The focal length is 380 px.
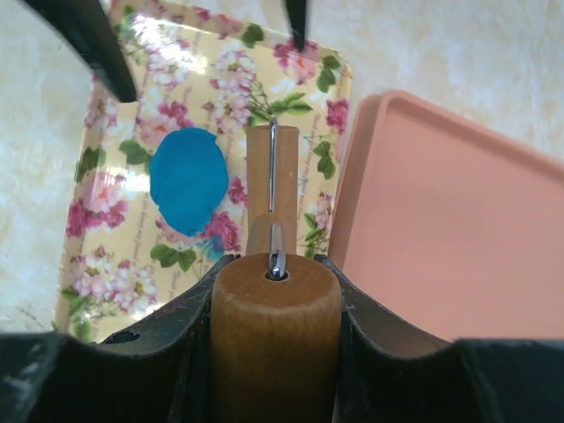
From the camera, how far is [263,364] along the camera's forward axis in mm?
84

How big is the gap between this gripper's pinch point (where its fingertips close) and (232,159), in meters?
0.202

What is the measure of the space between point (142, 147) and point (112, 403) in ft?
0.961

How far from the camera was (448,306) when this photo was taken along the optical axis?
15.47 inches

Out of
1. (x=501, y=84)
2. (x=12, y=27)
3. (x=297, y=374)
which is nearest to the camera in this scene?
(x=297, y=374)

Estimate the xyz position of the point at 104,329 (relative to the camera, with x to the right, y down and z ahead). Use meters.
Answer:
(-0.143, 0.095, 0.306)

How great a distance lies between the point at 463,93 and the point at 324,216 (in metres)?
0.216

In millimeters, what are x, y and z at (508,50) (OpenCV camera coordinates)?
(261, -185, 431)

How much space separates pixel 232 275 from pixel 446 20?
0.424m

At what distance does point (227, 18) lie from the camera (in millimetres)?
322

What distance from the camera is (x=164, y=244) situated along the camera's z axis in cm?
31.9

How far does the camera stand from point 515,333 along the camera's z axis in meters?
0.415

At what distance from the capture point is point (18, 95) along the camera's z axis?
291mm

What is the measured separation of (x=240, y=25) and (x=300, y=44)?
190 millimetres

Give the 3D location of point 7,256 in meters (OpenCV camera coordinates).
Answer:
(-0.208, 0.034, 0.288)

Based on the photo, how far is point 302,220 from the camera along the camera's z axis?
14.01 inches

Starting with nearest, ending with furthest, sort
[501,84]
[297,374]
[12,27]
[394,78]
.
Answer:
1. [297,374]
2. [12,27]
3. [394,78]
4. [501,84]

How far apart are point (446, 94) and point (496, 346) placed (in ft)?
1.396

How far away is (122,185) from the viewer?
0.310 m

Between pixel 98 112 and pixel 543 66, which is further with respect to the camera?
pixel 543 66

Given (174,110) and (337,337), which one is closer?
(337,337)

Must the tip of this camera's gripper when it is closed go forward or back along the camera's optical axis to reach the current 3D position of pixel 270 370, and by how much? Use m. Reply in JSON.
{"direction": "back", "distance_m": 0.065}

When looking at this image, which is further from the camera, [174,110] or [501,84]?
[501,84]

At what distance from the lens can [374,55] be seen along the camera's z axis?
0.379 m

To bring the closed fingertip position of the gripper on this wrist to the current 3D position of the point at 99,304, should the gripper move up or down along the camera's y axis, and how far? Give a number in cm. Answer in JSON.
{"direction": "down", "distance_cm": 5.3}

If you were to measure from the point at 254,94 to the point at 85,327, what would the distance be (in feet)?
0.787

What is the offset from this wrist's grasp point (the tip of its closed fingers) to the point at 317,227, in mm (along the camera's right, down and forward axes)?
(36, -6, 208)
